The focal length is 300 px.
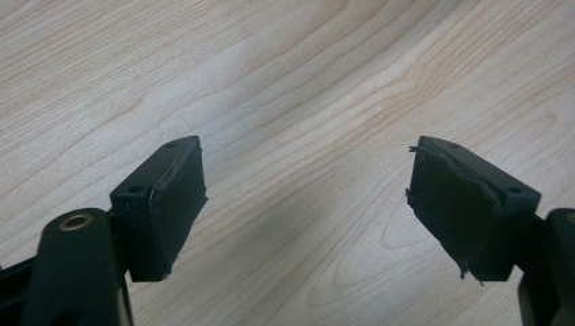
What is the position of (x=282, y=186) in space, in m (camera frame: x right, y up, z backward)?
(-0.002, -0.011, -0.144)

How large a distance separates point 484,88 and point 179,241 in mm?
177

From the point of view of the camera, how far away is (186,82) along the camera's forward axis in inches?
6.04

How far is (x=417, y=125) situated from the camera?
0.516 ft

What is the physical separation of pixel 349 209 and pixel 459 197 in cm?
6.9

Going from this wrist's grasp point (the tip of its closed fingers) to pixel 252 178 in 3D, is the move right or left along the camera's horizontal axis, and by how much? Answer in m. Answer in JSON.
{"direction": "left", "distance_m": 0.022}

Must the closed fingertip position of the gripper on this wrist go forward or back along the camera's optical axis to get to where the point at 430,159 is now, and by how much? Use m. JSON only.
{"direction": "back", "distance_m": 0.017}

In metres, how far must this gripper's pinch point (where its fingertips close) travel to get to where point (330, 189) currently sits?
0.045

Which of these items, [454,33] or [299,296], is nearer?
[299,296]

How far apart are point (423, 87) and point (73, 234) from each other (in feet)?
0.550

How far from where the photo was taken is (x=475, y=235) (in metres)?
0.074

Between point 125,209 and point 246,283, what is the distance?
0.080 metres

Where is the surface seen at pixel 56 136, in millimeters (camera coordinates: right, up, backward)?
(-113, 13, -142)

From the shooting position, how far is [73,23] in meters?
0.157

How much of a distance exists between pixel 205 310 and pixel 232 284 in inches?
0.62

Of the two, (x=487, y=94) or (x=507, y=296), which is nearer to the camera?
(x=507, y=296)

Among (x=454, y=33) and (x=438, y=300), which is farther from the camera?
(x=454, y=33)

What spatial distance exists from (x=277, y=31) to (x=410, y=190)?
11.4 centimetres

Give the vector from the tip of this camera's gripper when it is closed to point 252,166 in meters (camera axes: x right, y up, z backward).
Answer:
(-0.022, -0.006, -0.038)

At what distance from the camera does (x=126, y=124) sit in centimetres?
14.6

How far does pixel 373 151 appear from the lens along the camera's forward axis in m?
0.152

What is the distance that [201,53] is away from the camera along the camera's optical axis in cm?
15.8

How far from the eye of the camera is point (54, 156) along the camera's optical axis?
14.0 cm

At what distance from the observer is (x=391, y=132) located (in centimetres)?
15.5

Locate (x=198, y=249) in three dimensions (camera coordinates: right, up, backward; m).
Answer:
(-0.041, -0.039, -0.135)
